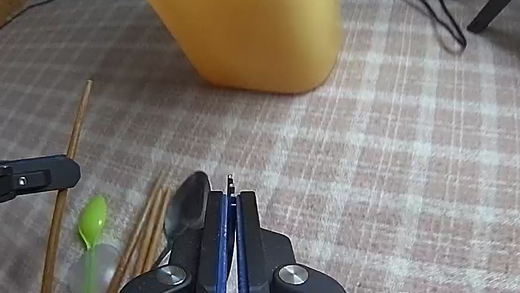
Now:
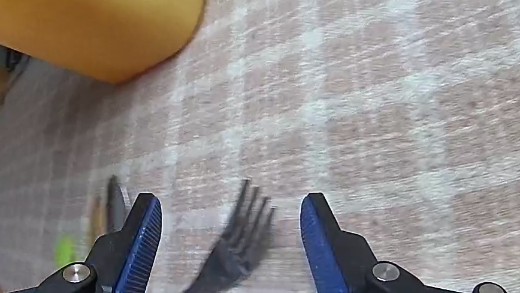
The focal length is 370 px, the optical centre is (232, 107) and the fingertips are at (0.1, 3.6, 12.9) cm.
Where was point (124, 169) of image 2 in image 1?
[206, 168]
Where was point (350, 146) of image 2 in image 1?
[431, 235]
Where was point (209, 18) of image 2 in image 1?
[334, 81]
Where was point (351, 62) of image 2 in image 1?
[447, 180]
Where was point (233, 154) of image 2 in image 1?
[338, 205]
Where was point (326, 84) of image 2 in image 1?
[426, 187]
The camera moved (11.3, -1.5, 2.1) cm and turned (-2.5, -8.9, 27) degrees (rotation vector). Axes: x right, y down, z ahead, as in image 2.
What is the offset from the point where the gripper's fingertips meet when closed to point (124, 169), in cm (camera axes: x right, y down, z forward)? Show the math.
In image 1: (206, 168)
Lens distortion: small
With the camera's turn undone = (206, 168) rotated by (2.5, 8.9, -27) degrees = (288, 144)
Shift in x = 288 − 124 = 164 px
Pixels from centre = 288 − 232 = 56 px
Depth = (focal length × move right − pixels from centre × move ahead) ÷ shift = (370 × 11.3 − 56 × 2.1) ÷ 164 = (4181 − 117.6) ÷ 164 = 4063.4 ÷ 164 = 24.8 cm
Right of the camera ≈ -7.6 cm
Down from the camera ≈ 4.3 cm
Offset = (right, down, depth) − fingertips = (-7.6, 4.3, 24.8) − (0.1, 3.6, 12.9) = (-7.7, 0.7, 11.9) cm
Between the fingers? no
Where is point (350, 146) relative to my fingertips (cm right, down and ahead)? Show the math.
In image 1: (431, 235)
Lens distortion: too large to triangulate
Depth ≈ 14.0 cm
Right of the camera ≈ 4.6 cm
Down from the camera ≈ 1.6 cm
Offset = (right, down, depth) − fingertips = (4.6, 1.6, 14.0) − (0.1, 3.6, 12.9) = (4.5, -2.0, 1.1) cm
Between the fingers? no
